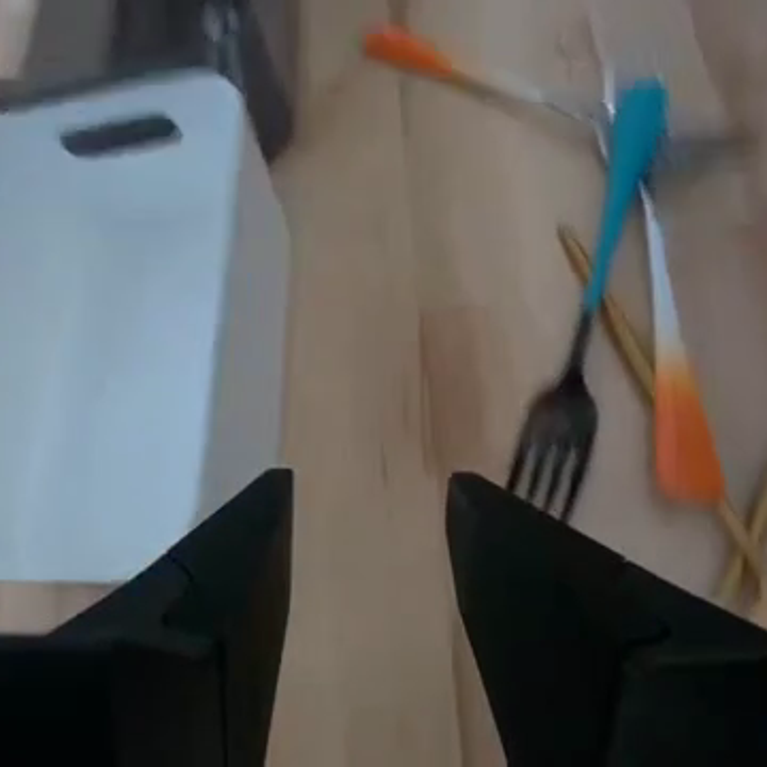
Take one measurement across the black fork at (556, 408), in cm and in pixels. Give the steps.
Physical span ≈ 2.4 cm
Edges: (533, 401), (597, 422)
Span in the image = √((597 - 533)² + (422 - 401)²) = 67 px
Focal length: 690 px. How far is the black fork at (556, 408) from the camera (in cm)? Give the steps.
Distance = focal length · physical span / span in the image = 690 · 2.4 / 67 = 24.7 cm
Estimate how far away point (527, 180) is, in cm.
30.6
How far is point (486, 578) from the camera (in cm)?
8.9
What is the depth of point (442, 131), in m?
0.330
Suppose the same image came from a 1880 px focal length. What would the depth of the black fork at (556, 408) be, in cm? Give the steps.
Distance = focal length · physical span / span in the image = 1880 · 2.4 / 67 = 67.3 cm
